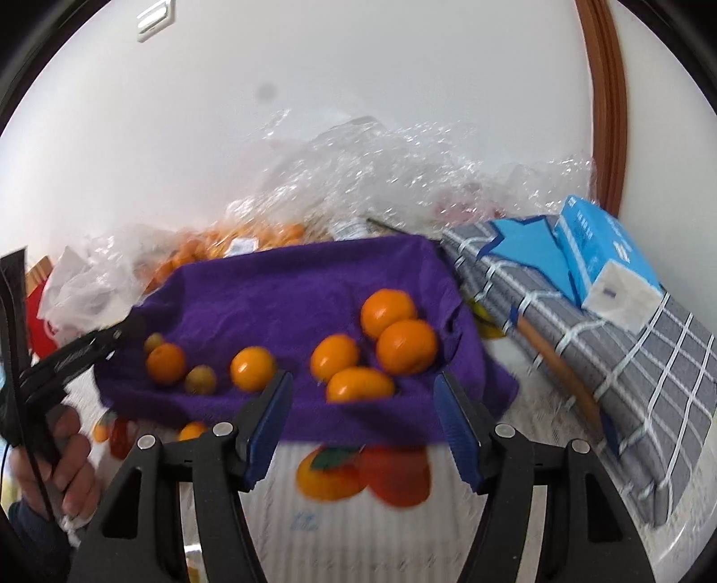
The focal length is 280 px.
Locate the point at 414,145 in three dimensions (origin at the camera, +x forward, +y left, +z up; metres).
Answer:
(0.351, -0.073, 0.233)

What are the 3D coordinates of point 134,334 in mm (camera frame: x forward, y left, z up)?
(223, 250, -32)

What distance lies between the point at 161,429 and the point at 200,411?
0.072 meters

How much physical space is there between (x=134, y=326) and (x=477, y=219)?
42.8 centimetres

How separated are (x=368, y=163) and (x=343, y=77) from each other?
0.151 meters

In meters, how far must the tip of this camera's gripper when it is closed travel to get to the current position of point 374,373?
0.043

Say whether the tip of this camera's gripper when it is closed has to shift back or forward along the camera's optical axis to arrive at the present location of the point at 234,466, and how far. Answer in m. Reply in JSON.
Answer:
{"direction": "back", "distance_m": 0.069}

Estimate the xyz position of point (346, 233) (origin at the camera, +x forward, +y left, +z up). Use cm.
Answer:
(32.8, 2.2, 8.8)

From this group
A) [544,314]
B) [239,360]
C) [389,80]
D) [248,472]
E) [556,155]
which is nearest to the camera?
[248,472]

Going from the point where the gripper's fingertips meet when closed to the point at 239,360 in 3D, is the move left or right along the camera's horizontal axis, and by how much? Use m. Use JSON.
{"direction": "left", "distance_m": 0.093}

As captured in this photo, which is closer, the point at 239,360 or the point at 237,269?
the point at 239,360

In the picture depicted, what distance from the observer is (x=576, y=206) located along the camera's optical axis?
0.750ft

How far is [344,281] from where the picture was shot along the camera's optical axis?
0.296 meters

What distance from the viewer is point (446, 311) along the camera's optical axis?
193 mm

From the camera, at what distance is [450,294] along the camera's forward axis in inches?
8.06

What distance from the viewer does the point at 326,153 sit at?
36.1 centimetres

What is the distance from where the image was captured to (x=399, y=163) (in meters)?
0.358

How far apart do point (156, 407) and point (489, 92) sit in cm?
57.0

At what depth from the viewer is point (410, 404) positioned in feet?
0.472

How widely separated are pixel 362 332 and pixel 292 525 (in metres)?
0.160

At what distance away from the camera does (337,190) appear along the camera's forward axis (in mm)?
365

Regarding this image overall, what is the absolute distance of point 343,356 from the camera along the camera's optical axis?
18.6 cm

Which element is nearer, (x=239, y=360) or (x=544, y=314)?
(x=544, y=314)

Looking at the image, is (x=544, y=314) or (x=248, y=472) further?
(x=544, y=314)

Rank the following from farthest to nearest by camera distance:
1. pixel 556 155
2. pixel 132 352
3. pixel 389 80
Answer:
pixel 556 155
pixel 389 80
pixel 132 352

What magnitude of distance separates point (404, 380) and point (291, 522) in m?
0.121

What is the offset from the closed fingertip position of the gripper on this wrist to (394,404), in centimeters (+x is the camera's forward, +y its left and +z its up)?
(1.5, -1.5, -1.8)
